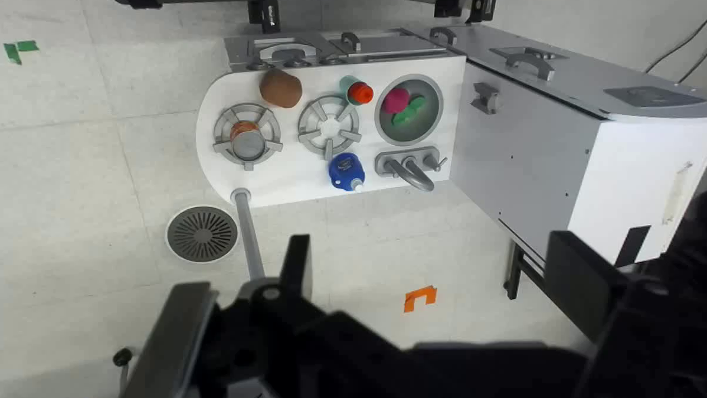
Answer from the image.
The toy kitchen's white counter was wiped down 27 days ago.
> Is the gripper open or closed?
Open
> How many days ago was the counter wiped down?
The counter was wiped down 27 days ago.
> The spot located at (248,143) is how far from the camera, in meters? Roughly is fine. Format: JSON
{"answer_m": 0.83}
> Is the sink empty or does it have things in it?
Has things in it
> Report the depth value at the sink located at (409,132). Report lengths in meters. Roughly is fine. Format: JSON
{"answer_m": 1.01}
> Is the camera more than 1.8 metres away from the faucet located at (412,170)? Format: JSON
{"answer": false}
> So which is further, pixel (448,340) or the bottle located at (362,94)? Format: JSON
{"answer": "pixel (448,340)"}
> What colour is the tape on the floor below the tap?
The tape is orange.
